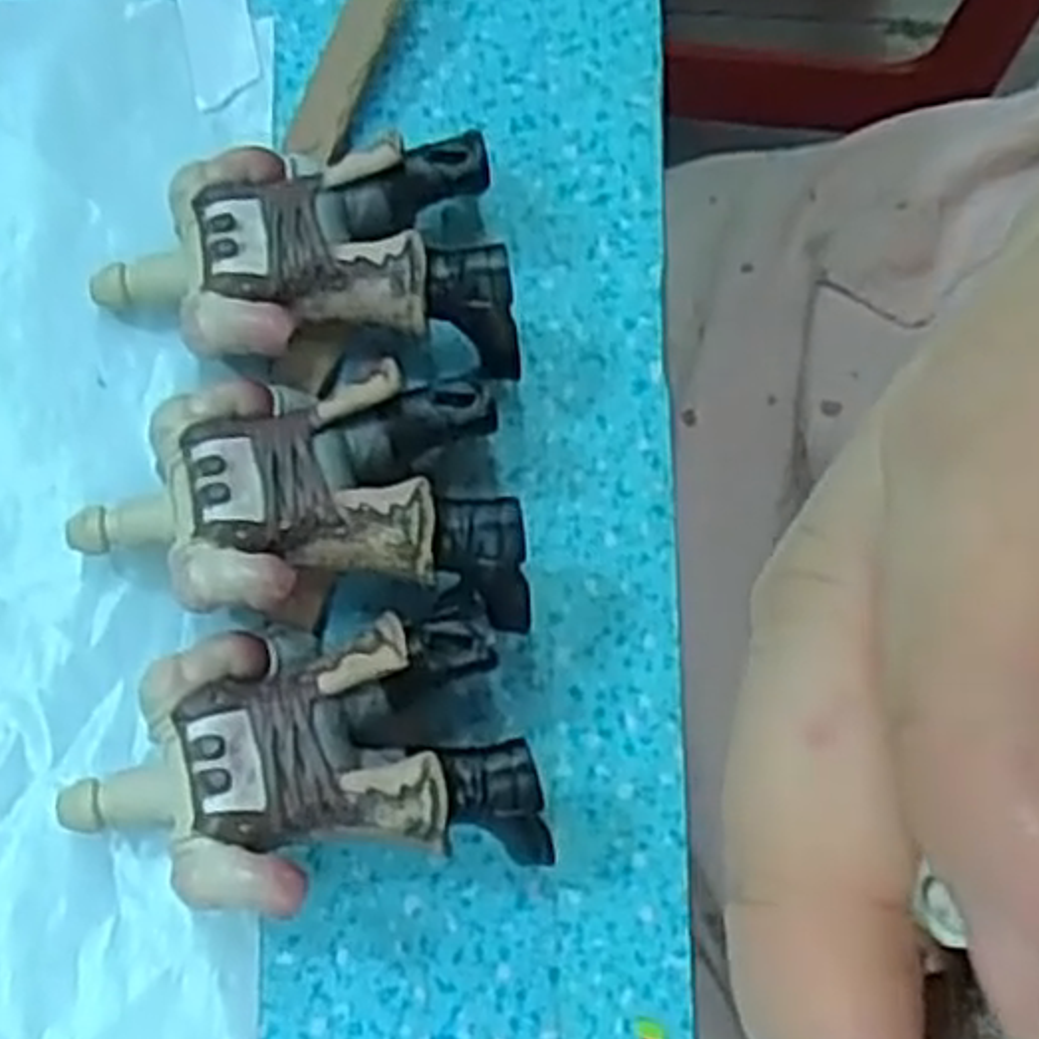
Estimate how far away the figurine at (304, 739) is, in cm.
18.0
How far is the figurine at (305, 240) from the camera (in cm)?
20.1
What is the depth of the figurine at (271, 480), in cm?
18.9
